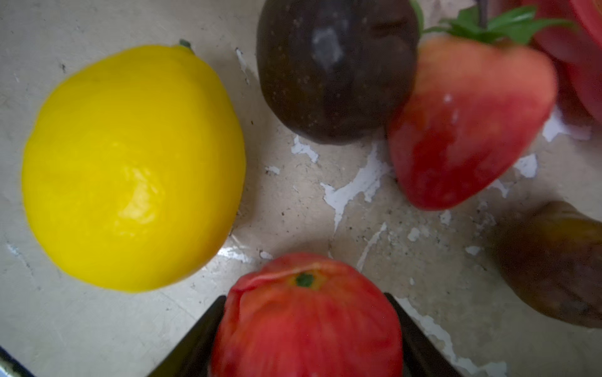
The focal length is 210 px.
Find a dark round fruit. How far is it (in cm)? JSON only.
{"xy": [337, 49], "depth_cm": 6.2}
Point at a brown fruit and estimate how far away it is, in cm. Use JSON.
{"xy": [548, 255], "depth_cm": 9.7}
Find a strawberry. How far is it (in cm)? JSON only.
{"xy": [473, 115], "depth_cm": 7.7}
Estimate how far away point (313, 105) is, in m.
0.073
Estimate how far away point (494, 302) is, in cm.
13.3
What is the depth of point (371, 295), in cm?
7.6
